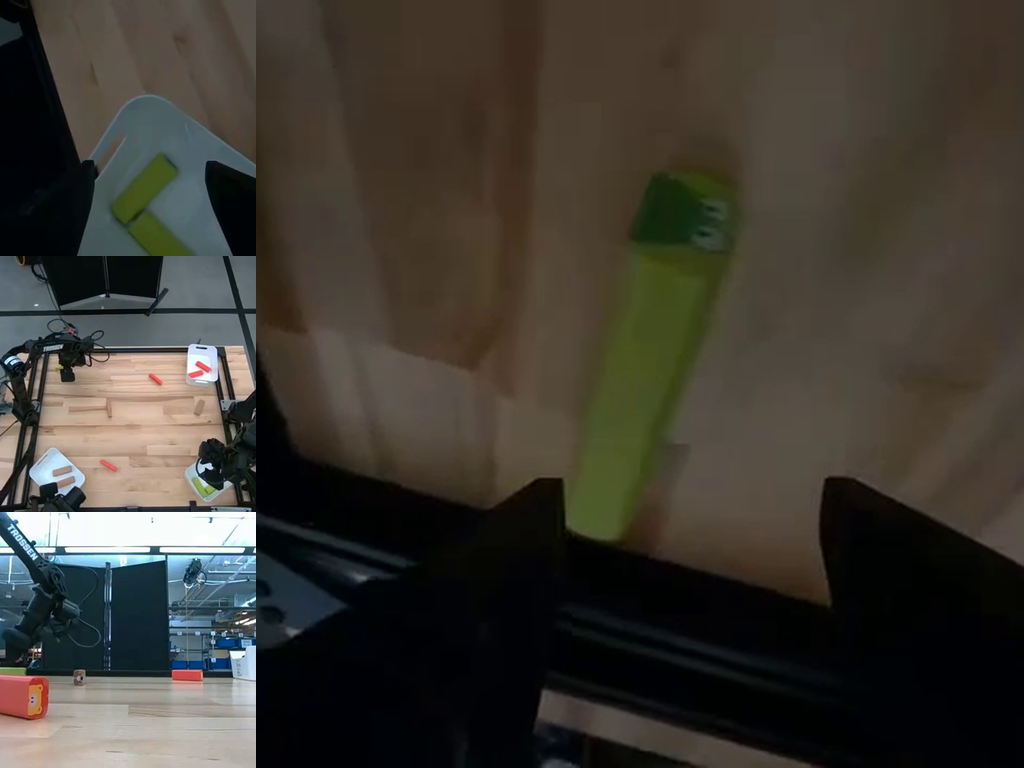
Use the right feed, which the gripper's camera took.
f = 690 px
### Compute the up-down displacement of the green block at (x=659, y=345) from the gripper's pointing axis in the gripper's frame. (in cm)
Up by 2.6 centimeters.

